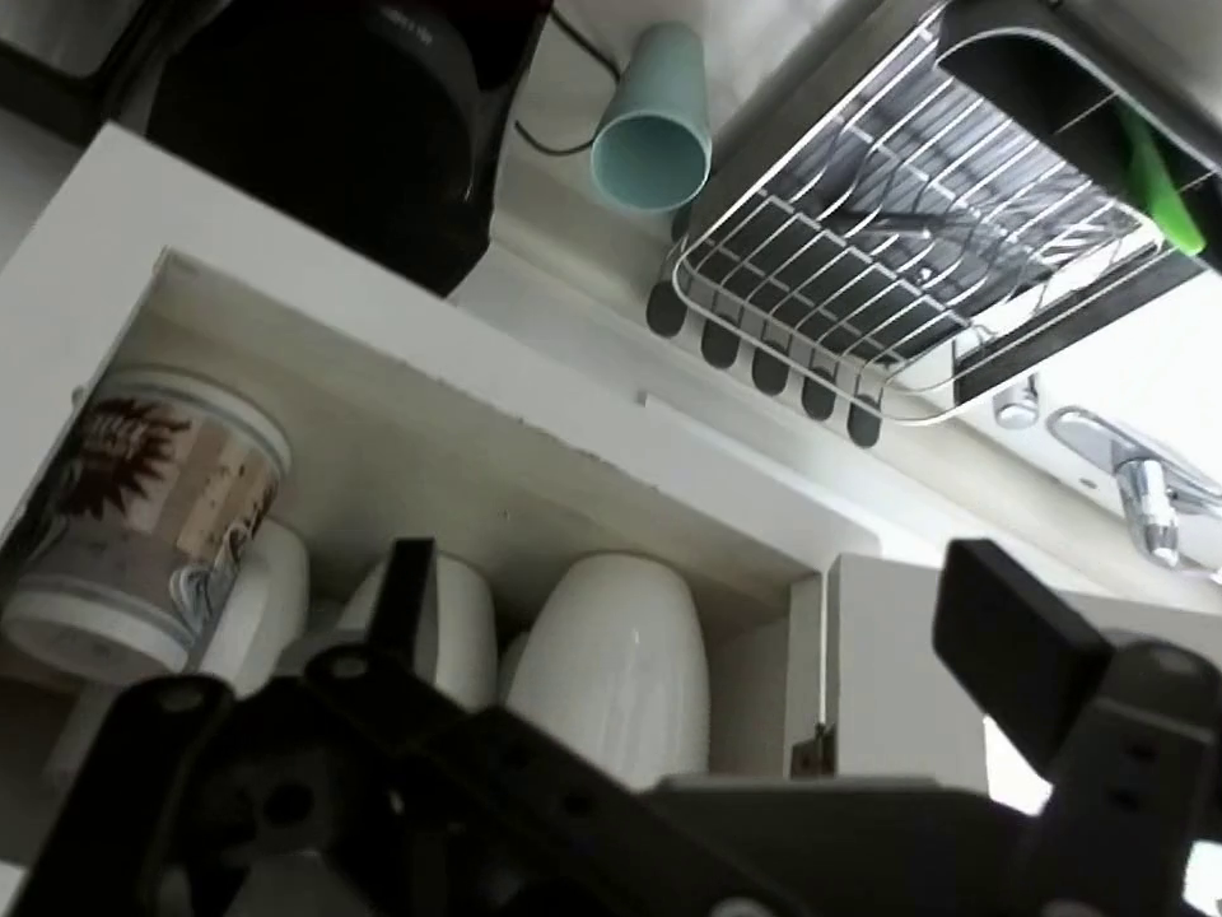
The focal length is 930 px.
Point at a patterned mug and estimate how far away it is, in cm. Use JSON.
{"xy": [150, 508], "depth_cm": 37.1}
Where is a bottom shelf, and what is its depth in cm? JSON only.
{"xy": [418, 434], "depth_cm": 38.3}
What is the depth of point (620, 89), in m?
0.692
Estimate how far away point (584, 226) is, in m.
0.885
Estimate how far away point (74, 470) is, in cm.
38.7
